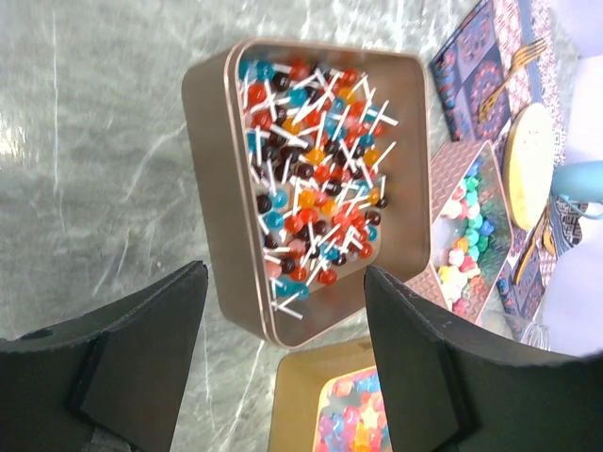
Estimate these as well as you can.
camera distance the spot at pixel x=286, y=421 minus the spot at pixel x=251, y=101: 1.7 inches
distance from camera to the spot at pixel x=562, y=288: 32.3 inches
estimated depth of the spot at pixel x=429, y=266: 13.9 inches
depth of the spot at pixel x=107, y=206: 8.1 inches
measured depth of the spot at pixel x=81, y=185: 7.7 inches
the spot at pixel x=121, y=201 z-depth: 8.3 inches
the spot at pixel x=121, y=201 to the spot at pixel x=81, y=185 straight line: 0.9 inches
the spot at pixel x=286, y=421 → the spot at pixel x=251, y=101 length: 9.6 inches
